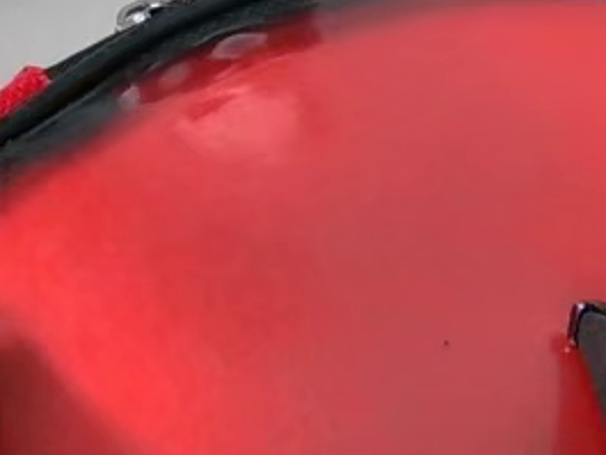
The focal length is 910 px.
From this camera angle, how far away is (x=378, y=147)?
11.8cm

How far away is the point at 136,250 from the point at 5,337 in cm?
1.8

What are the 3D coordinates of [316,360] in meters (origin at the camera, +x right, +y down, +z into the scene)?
(0.001, 0.015, 0.104)

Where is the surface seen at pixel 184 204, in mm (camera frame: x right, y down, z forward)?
(-15, -3, 111)

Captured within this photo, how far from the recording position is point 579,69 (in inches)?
4.95

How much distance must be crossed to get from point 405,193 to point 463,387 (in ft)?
0.083

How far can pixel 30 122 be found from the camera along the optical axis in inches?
4.44

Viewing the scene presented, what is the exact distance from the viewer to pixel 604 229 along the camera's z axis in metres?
0.116

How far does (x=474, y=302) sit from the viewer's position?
0.360 ft

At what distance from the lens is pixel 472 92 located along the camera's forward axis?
0.402 ft

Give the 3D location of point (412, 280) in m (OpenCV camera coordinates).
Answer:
(0.013, 0.006, 0.110)

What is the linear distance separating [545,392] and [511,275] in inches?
0.57

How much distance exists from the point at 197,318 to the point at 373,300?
2.1 centimetres

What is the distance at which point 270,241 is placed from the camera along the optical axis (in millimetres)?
110

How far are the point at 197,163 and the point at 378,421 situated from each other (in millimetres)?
39

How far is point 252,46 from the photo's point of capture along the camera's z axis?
0.123m

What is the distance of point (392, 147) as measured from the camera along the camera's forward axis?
0.118 meters

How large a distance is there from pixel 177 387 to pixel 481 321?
36mm
